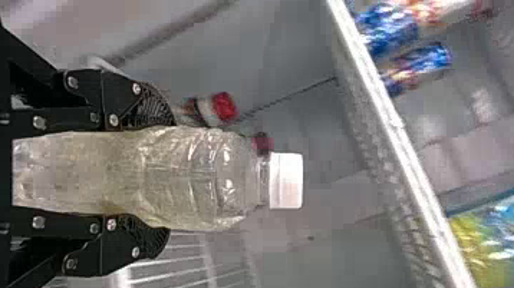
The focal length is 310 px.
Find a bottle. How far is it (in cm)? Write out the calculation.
Location: (183, 175)
Edges: (157, 126), (157, 225)
Size in pixels = 225 - 126 = 99 px
Physical size ≈ 4.8 cm
Distance from the camera = focal length × physical size / size in pixels = 310 × 4.8 / 99 = 15.0 cm
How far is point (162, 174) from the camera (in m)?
0.142
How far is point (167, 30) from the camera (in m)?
0.390
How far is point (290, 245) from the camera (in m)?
0.594
